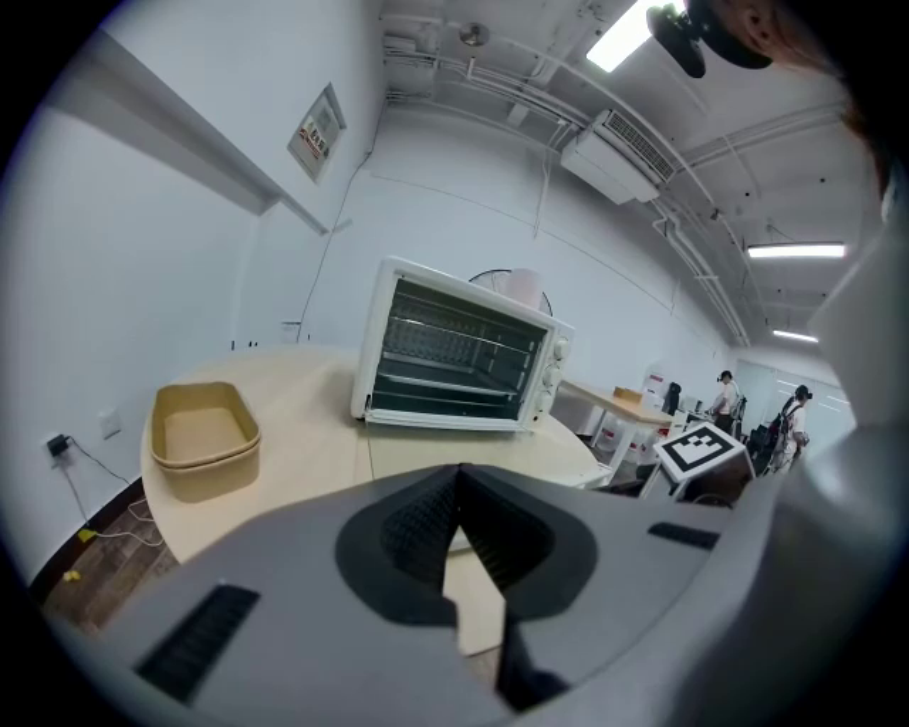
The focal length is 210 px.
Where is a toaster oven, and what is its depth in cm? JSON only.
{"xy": [452, 354], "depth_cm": 61.8}
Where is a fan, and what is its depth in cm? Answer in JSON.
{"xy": [493, 279], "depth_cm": 140.4}
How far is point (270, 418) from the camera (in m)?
0.260
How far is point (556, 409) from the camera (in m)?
2.153
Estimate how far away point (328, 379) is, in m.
0.479
